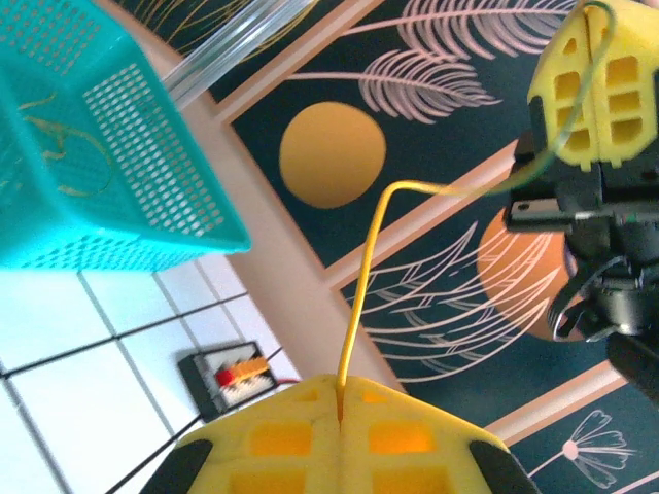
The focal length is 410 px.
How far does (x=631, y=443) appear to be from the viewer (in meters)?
0.601

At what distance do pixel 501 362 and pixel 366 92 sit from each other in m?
0.486

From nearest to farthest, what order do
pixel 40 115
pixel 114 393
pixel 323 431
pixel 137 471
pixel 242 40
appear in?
pixel 323 431 → pixel 137 471 → pixel 114 393 → pixel 40 115 → pixel 242 40

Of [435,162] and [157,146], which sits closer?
[157,146]

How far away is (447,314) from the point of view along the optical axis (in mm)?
651

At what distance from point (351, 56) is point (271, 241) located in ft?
1.107

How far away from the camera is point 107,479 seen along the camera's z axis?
0.273 meters

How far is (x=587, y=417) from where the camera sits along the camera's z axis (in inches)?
24.09

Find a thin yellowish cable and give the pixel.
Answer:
(361,273)

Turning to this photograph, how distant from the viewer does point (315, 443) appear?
65mm

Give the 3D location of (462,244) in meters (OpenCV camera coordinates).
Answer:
(0.214, -0.008, 0.644)

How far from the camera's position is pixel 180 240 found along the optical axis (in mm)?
327

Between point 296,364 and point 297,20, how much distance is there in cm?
58.6

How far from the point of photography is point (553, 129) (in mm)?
178

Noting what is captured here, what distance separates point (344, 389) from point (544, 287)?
0.631 metres

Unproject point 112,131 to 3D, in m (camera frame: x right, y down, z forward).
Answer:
(-0.269, -0.148, 0.506)

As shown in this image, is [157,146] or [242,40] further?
[242,40]

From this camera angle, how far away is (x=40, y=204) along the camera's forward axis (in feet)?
0.795
